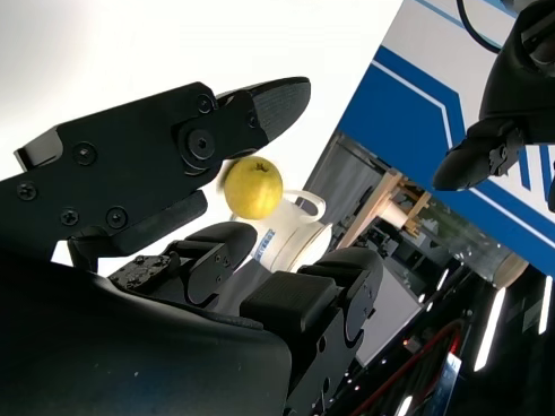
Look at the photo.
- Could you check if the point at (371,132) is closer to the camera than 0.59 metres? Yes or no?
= no
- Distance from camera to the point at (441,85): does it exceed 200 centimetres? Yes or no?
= no
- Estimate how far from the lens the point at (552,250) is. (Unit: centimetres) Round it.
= 121
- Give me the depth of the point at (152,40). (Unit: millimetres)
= 266
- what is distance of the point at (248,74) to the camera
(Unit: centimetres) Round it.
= 39
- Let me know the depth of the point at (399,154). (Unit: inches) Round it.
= 53
